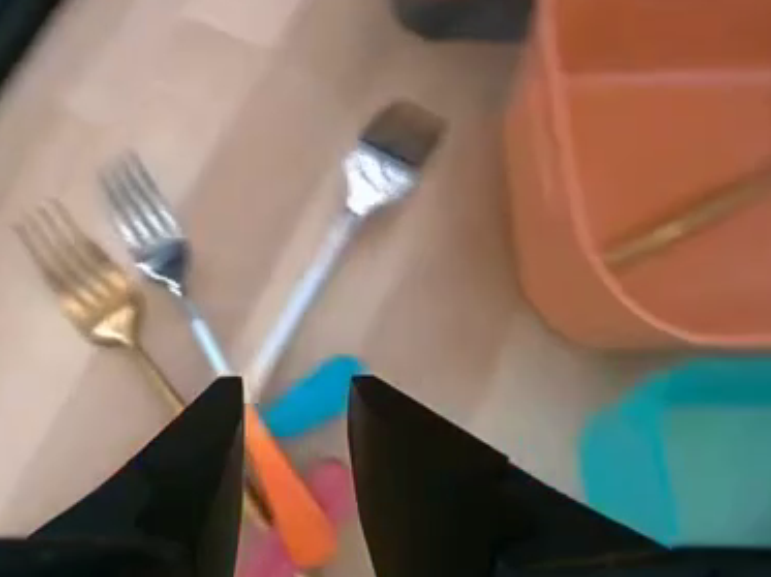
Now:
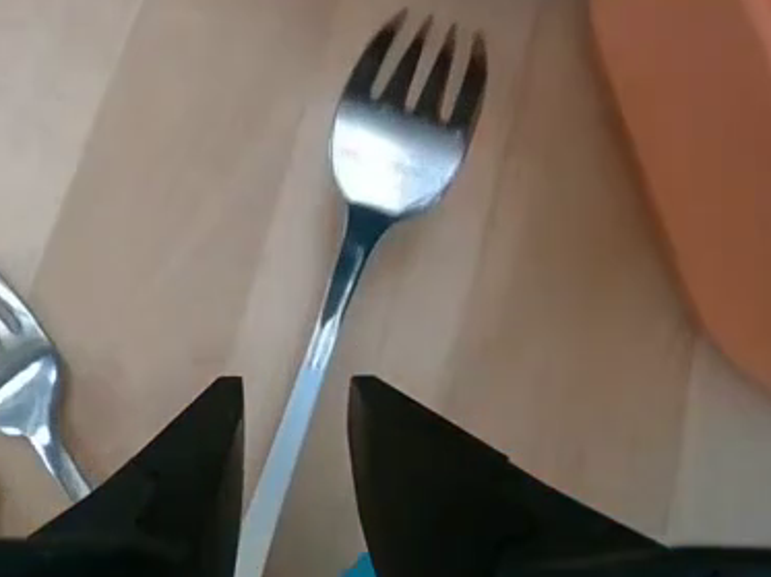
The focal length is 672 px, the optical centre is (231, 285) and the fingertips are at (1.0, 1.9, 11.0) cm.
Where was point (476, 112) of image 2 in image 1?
[426, 160]
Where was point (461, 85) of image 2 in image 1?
[422, 144]
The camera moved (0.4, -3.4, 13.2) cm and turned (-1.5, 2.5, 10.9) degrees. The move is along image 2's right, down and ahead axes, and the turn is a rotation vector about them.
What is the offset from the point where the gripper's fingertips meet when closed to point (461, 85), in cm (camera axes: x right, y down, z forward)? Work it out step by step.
In image 1: (422, 144)
Lens distortion: small
With the camera's turn undone = (422, 144) rotated by (1.5, -2.5, -10.9) degrees = (360, 96)
Parallax in x = 360 - 461 = -101 px
Pixels from centre = 360 - 231 = 129 px
Depth = (focal length * move right - pixels from centre * move ahead) / parallax = (672 * 0.4 - 129 * 13.2) / (-101) = (268.8 - 1702.8) / (-101) = -1434 / (-101) = 14.2 cm
Right of the camera = (x - centre x) * depth / focal length = (461 - 231) * 14.2 / 672 = 4.9 cm
Down from the camera = (y - centre y) * depth / focal length = (85 - 285) * 14.2 / 672 = -4.2 cm
From the fingertips = (right, down, depth) - fingertips = (4.9, -4.2, 14.2) - (1.0, 1.9, 11.0) = (3.9, -6.1, 3.2) cm
Between the fingers? no
